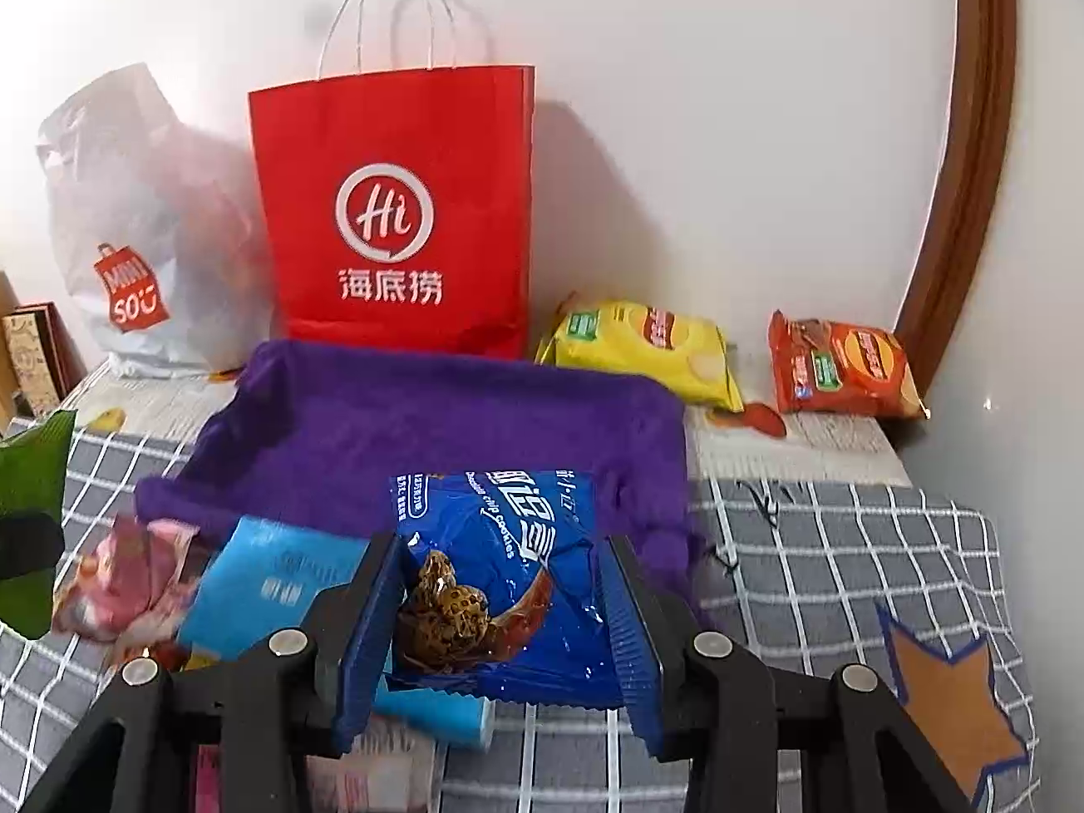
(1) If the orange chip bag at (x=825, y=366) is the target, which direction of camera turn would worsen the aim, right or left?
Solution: left
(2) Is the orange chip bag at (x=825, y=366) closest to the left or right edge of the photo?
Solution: right
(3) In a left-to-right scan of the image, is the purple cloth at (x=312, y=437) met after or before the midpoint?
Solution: before
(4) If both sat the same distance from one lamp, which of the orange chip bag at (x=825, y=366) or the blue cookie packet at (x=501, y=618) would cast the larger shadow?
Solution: the orange chip bag
